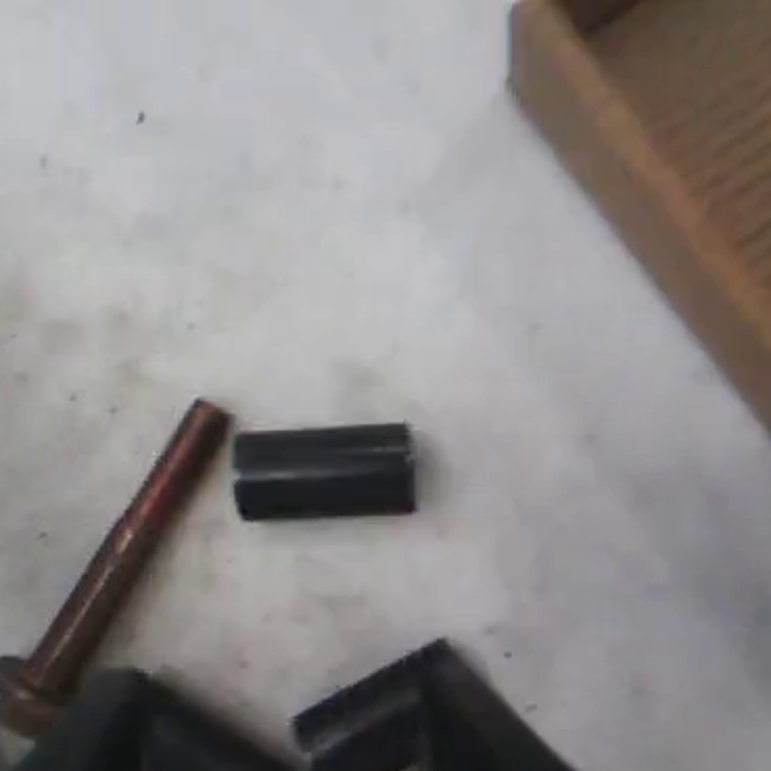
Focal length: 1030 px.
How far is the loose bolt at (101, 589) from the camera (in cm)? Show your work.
Actual size ≈ 7.4 cm
Edge pixels: (0, 722), (233, 416)
Apparent size = √((233 − 0)² + (722 − 416)²) = 385 px
Depth = focal length × actual size / apparent size = 1030 × 7.4 / 385 = 19.8 cm
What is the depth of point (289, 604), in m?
0.205
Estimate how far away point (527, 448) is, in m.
0.202
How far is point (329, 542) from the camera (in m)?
0.205
